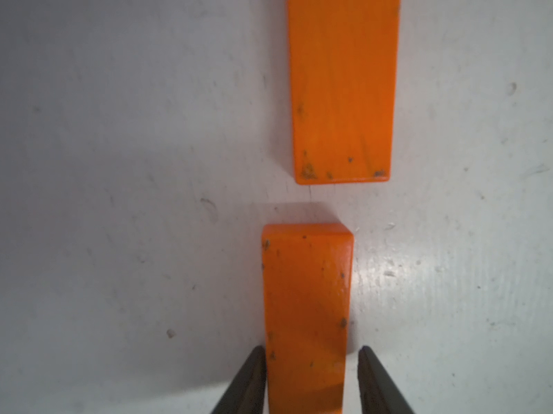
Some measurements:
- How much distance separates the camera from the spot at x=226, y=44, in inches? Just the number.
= 2.8
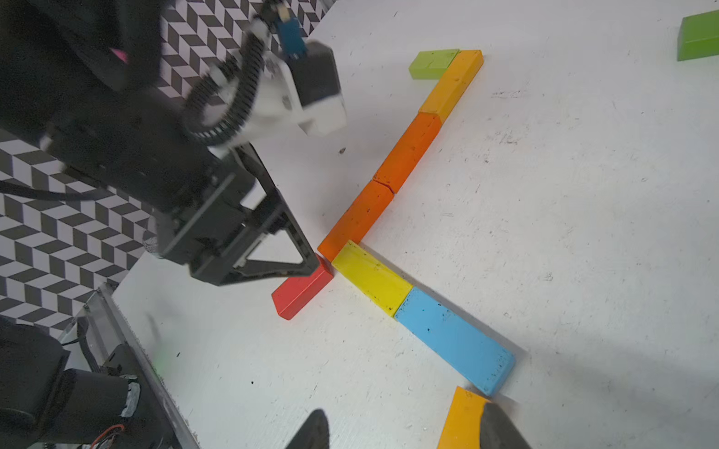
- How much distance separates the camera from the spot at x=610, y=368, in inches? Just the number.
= 6.0
